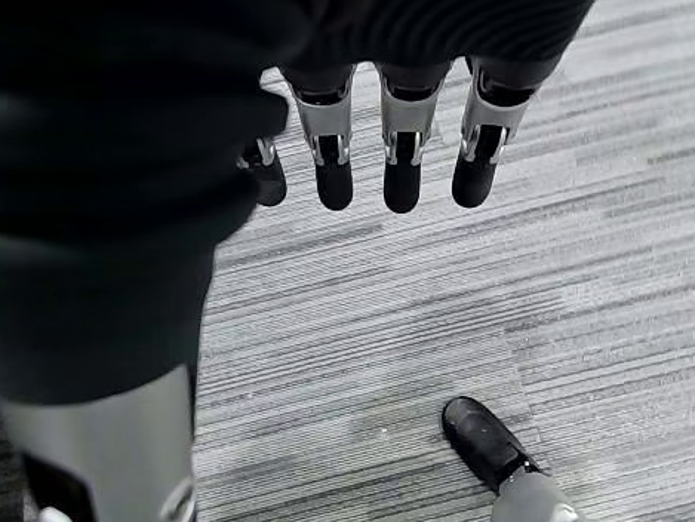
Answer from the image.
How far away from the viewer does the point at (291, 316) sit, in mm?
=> 665 millimetres from the camera.
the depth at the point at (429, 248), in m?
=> I'd say 0.677 metres.
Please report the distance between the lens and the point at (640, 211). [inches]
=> The point at (640, 211) sits about 25.9 inches away.
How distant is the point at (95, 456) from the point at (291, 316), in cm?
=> Close to 60.5 centimetres.
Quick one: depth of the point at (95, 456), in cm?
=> Looks like 6.3 centimetres.
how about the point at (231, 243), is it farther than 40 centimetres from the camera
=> Yes
